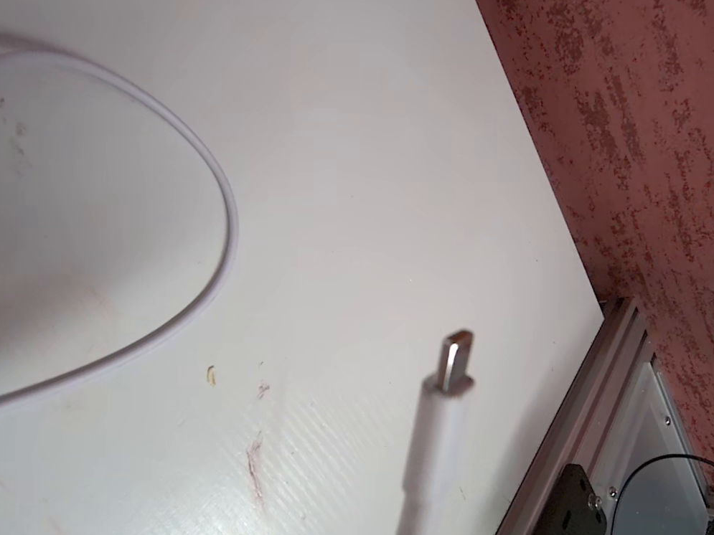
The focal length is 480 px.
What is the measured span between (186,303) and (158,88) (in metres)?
0.090

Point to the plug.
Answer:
(456,359)

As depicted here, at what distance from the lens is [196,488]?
8.06 inches

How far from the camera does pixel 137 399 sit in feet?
0.652

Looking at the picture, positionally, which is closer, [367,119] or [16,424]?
[16,424]

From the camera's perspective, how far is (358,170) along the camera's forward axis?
0.292 m

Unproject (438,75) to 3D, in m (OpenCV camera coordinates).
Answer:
(0.060, -0.128, 0.357)

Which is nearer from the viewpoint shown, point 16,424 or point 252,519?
point 16,424

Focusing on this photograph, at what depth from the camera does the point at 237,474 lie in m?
0.215

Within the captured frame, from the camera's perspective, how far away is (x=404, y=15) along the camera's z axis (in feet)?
1.127

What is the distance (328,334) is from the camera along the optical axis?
10.14 inches

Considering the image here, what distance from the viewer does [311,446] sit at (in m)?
0.240

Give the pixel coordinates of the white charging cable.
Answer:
[417, 480]

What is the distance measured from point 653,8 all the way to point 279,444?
0.415 metres

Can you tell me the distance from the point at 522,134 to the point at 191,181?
29.2cm

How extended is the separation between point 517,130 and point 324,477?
1.010ft

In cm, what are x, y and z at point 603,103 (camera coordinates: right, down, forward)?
(22.8, -13.9, 43.7)

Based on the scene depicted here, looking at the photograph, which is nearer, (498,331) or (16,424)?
(16,424)

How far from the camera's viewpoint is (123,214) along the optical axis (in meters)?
0.210
